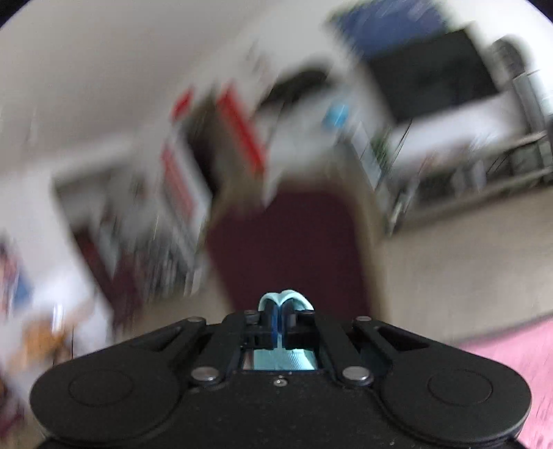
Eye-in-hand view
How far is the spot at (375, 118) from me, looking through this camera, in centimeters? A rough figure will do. About 201 cm.
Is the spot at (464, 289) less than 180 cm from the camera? Yes
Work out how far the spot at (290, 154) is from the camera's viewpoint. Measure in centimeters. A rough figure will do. Looks like 254 cm.
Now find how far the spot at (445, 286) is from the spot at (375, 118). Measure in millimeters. About 1571 mm, straight-line.
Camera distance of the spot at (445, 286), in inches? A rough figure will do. Roughly 47 in from the viewpoint.
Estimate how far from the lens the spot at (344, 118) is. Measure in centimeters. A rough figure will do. 213 cm or so.
